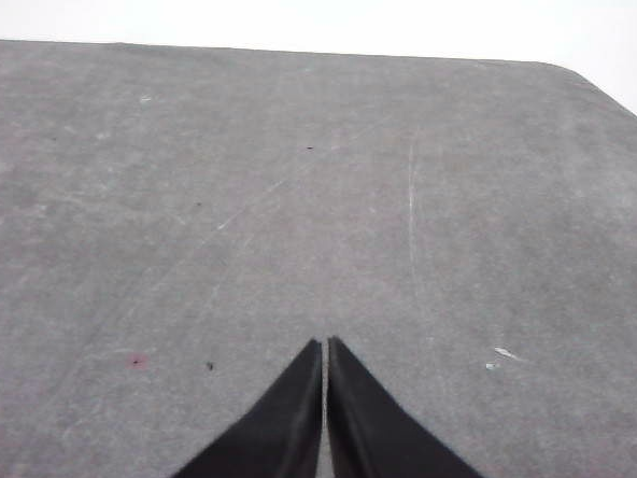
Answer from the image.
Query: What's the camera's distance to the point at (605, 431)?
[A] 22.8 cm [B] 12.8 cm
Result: [A] 22.8 cm
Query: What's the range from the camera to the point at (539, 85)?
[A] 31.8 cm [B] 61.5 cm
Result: [B] 61.5 cm
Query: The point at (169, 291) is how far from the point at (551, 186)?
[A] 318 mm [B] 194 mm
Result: [A] 318 mm
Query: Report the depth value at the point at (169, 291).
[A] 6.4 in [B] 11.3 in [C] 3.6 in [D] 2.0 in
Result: [B] 11.3 in
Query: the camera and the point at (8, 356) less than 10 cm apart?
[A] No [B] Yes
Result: [A] No
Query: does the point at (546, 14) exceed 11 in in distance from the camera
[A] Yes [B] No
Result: [A] Yes
